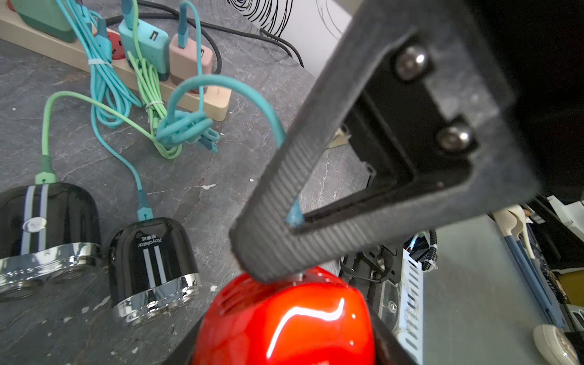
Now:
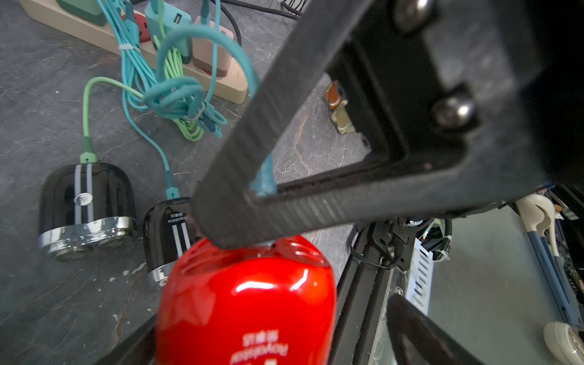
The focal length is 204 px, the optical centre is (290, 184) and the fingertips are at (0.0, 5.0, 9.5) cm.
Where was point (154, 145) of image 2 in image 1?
[126, 164]
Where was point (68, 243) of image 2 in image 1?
[10, 278]
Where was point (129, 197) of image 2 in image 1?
[94, 220]
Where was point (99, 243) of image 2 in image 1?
[51, 275]
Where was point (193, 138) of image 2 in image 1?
[170, 156]
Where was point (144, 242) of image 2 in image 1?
[110, 272]
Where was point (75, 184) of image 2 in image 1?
[25, 208]
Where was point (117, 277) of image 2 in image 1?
[73, 316]
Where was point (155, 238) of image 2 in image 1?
[122, 266]
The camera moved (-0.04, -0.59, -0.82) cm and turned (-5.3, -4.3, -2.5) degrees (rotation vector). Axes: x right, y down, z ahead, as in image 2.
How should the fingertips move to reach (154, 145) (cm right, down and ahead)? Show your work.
Match in image 1: (126, 164)
Lens distortion: small
Without the rotation = (126, 164) rotated by (5.3, 4.3, 2.5) degrees = (149, 140)
Parallax in x = 149 - 154 = -5 px, too small to triangulate
Depth ≈ 22.1 cm
Right of the camera ≈ -14.7 cm
Down from the camera ≈ -4.0 cm
Offset = (right, down, depth) - fingertips = (-14.7, -4.0, 22.1) - (0.0, 5.0, 9.5) = (-14.7, -9.0, 12.6) cm
Is that point where the fingertips would close? no
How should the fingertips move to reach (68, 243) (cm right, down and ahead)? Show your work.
Match in image 1: (10, 278)
Lens distortion: small, but non-square pixels can throw off triangulation
Depth ≈ 14.3 cm
Right of the camera ≈ -15.6 cm
Down from the camera ≈ 3.9 cm
Offset = (right, down, depth) - fingertips = (-15.6, 3.9, 14.3) - (0.0, 5.0, 9.5) = (-15.6, -1.1, 4.8) cm
Is that point where the fingertips would close? no
